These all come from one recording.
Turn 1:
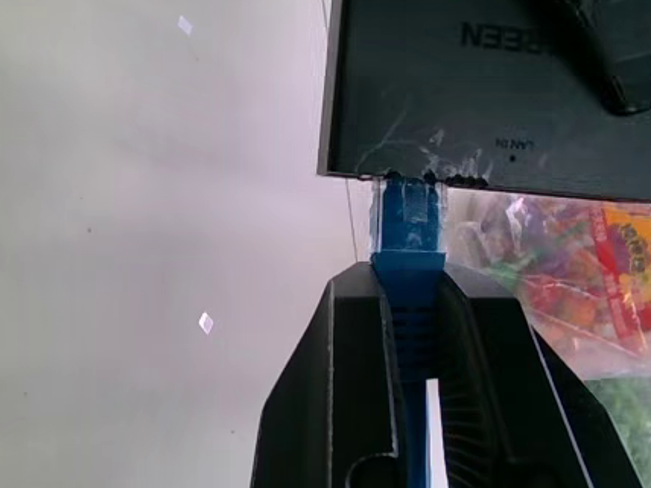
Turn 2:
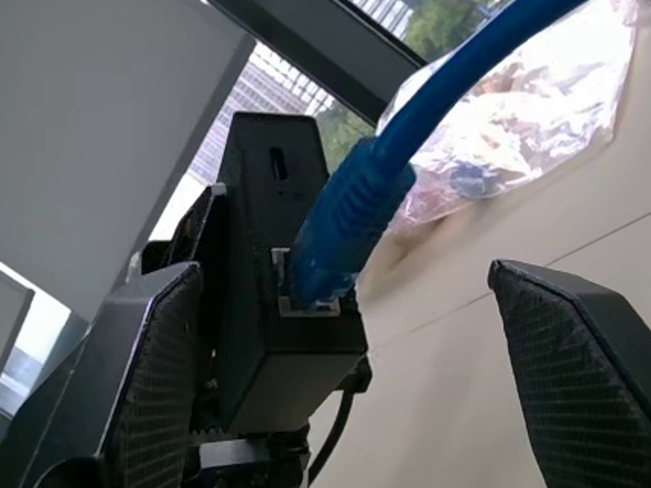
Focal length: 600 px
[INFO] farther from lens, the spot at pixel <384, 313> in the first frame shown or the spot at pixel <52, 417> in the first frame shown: the spot at pixel <52, 417> in the first frame shown
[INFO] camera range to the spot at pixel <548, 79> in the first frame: 82 millimeters
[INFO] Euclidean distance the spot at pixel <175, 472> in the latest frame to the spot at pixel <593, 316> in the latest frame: 58 millimeters
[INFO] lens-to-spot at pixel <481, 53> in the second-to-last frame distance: 81 millimeters
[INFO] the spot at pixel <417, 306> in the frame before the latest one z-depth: 86 millimeters
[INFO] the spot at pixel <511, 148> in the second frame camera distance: 496 millimeters
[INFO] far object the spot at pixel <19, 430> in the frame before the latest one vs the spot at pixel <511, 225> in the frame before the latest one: the spot at pixel <511, 225> in the frame before the latest one
